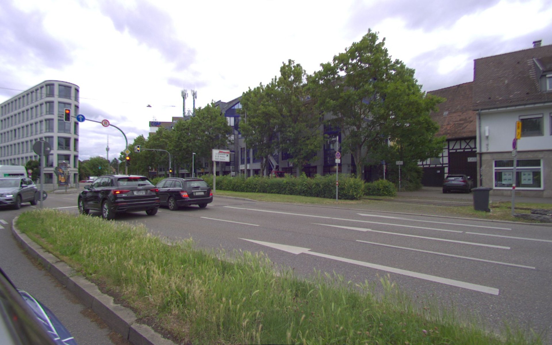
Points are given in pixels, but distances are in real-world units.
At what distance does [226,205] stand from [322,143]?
1688cm

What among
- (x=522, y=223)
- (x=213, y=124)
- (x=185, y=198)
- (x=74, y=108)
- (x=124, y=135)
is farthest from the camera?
(x=74, y=108)

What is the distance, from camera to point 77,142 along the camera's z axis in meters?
61.2

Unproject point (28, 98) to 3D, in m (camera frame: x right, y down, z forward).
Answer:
(-54.36, -15.83, 64.03)

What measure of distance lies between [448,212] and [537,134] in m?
14.0

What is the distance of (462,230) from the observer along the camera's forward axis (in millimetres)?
8032

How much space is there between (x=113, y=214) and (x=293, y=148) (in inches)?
920

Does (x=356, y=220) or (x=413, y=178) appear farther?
(x=413, y=178)

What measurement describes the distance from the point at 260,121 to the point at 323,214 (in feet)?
76.3

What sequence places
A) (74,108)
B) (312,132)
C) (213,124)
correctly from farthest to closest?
1. (74,108)
2. (213,124)
3. (312,132)

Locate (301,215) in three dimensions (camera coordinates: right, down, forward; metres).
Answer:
(1.12, 1.64, 10.93)

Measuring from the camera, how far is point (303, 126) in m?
29.7

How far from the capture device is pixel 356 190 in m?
18.1

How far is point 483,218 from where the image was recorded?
9.88 m

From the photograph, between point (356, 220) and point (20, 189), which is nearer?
point (356, 220)

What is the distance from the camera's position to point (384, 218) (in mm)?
10362

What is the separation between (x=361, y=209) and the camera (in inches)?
523

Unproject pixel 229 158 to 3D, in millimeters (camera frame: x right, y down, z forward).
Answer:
(-3439, -1042, 23282)

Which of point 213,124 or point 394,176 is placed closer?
point 394,176

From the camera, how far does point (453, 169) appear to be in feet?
118

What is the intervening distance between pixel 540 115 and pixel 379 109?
1060 centimetres

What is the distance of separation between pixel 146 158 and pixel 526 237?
77.3 meters

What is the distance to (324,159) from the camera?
1374 inches
